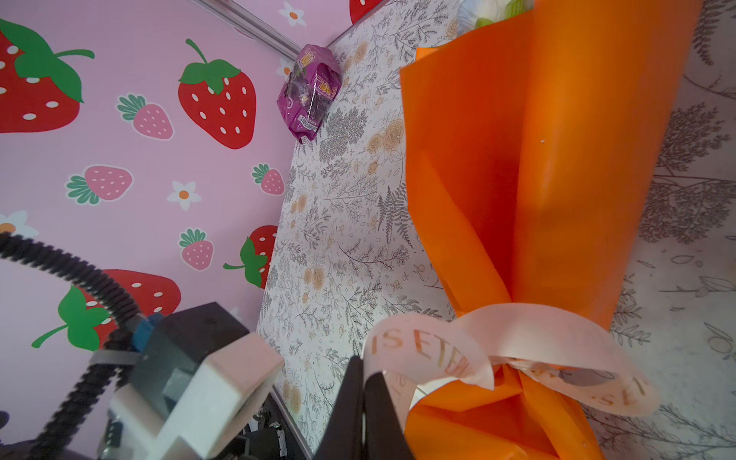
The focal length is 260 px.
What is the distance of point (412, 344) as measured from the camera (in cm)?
9.4

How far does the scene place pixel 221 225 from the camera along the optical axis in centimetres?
64.5

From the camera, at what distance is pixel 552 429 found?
145mm

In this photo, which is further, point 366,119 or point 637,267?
point 366,119

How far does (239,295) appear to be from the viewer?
27.07 inches

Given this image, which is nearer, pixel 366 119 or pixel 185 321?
pixel 185 321

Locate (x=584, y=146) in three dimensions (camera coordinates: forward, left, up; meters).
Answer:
(0.115, -0.098, 0.033)

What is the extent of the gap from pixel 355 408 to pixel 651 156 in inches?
6.96

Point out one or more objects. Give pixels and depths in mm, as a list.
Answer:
- crinkly purple packet [313, 94]: 525 mm

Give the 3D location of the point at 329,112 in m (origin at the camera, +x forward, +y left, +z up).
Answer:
(0.550, 0.074, 0.222)

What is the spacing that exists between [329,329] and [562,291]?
347mm

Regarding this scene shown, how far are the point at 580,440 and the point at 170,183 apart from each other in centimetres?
72.5

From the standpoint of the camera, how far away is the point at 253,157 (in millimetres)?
676

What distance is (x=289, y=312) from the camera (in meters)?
0.532

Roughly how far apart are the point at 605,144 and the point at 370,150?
0.325 metres

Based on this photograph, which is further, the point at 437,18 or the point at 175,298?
the point at 175,298

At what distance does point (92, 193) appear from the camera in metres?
0.503

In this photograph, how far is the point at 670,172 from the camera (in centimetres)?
16.5
